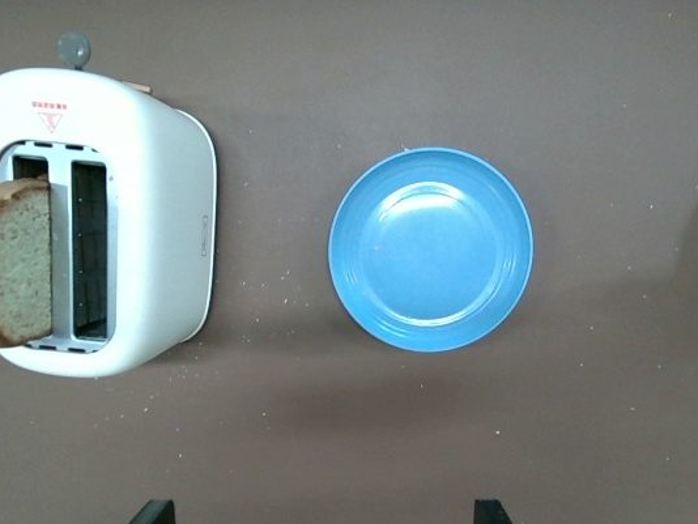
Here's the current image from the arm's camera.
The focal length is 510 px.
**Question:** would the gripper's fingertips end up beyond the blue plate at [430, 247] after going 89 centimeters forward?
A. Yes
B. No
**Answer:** A

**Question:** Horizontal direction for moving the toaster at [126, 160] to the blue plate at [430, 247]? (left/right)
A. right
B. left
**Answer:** A

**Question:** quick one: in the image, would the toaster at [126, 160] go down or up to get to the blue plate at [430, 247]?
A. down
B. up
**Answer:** A

